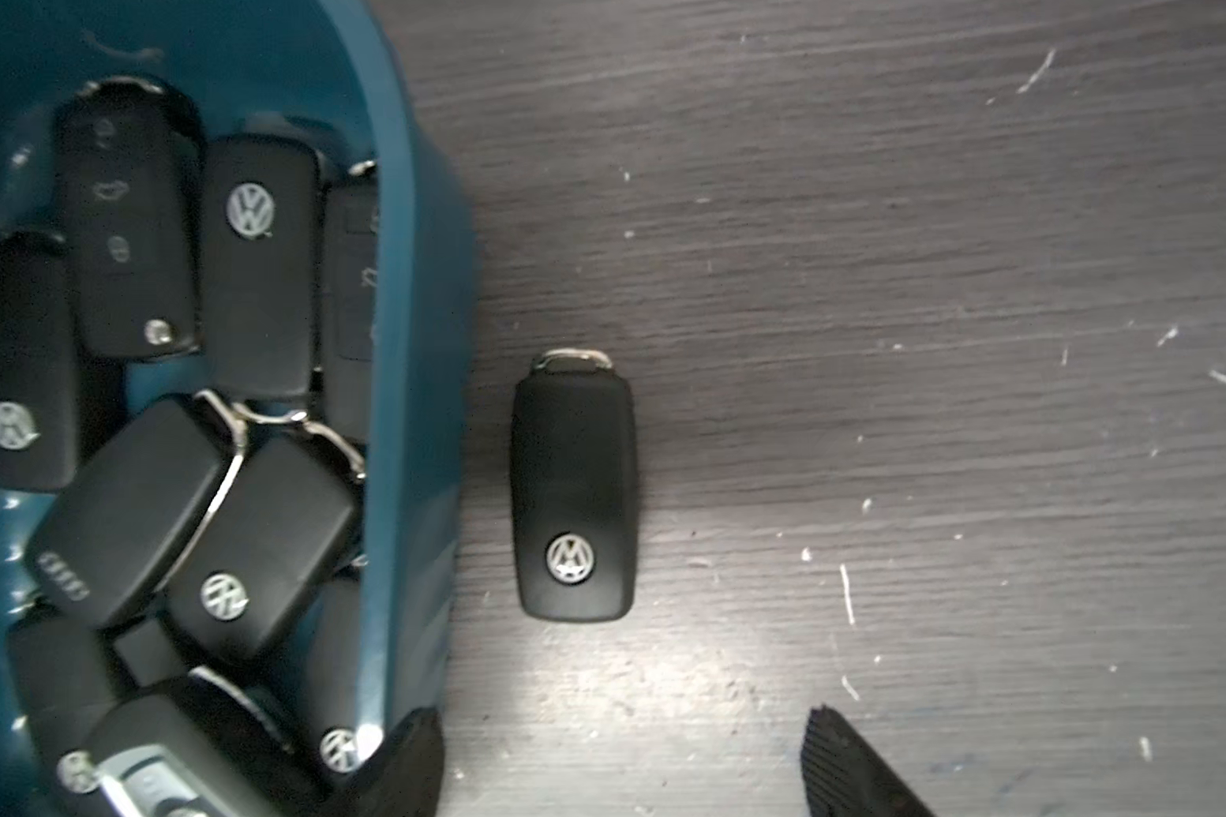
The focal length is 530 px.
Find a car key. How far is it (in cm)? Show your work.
Pixel: (572, 486)
Endpoints: (511, 485), (639, 485)
Size in pixels = 639 - 511 = 128 px
Real size ≈ 3.4 cm
Depth = focal length * real size / size in pixels = 530 * 3.4 / 128 = 14.1 cm
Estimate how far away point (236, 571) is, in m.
0.144
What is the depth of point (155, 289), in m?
0.135
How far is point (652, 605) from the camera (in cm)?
15.8
